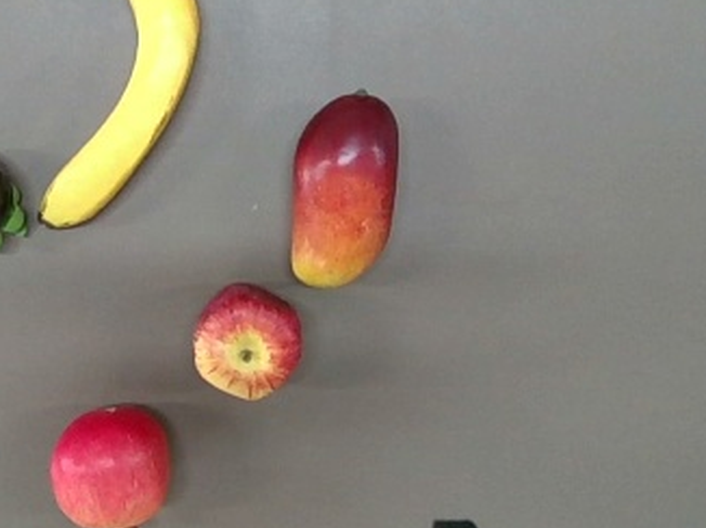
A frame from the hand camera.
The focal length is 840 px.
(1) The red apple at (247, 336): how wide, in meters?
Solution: about 0.065 m
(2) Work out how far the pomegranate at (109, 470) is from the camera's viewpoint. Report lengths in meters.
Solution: about 0.520 m
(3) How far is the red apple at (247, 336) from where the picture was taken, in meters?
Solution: about 0.507 m
